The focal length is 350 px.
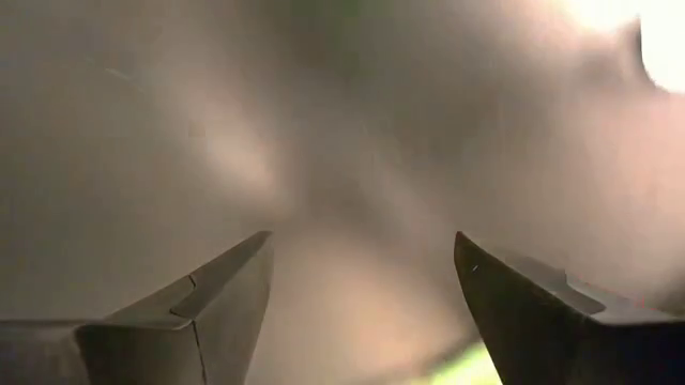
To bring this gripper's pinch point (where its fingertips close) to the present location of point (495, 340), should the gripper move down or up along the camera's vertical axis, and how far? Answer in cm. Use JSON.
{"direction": "down", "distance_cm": 1.9}

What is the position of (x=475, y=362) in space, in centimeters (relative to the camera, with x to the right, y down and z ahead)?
(9.7, 12.4, 24.8)

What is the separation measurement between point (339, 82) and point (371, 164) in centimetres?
6.3

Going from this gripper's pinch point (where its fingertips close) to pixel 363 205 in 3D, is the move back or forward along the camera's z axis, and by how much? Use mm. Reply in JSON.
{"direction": "forward", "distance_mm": 140}

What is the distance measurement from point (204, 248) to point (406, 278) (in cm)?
14.3

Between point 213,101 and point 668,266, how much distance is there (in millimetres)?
362

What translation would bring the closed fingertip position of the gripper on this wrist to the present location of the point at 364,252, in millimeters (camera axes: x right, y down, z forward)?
(6, 26, 138)

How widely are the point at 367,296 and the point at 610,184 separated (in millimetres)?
204

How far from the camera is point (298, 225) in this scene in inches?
9.67

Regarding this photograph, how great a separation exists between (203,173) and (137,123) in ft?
0.191

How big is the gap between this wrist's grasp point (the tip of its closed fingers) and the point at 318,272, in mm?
144

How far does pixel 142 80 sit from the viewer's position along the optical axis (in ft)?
0.798

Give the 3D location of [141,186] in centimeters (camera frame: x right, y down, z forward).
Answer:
(-13.8, -0.2, 24.1)

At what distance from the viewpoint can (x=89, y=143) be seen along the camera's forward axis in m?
0.240

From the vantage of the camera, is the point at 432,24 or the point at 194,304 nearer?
the point at 194,304

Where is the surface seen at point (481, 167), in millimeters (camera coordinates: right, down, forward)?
(103, -17, 257)

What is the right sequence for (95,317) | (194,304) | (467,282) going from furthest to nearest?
1. (95,317)
2. (467,282)
3. (194,304)

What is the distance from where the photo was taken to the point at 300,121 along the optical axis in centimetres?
24.9

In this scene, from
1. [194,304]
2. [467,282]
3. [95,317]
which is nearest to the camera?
[194,304]

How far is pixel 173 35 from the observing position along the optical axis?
0.245 metres

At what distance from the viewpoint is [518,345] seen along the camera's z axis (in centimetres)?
7.6

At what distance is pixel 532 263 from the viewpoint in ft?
0.264

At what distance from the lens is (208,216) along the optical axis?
9.54 inches

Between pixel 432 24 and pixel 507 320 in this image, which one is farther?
pixel 432 24

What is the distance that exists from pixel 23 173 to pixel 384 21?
276 mm

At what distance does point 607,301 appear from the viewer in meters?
0.065

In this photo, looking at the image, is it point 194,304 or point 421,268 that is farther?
point 421,268
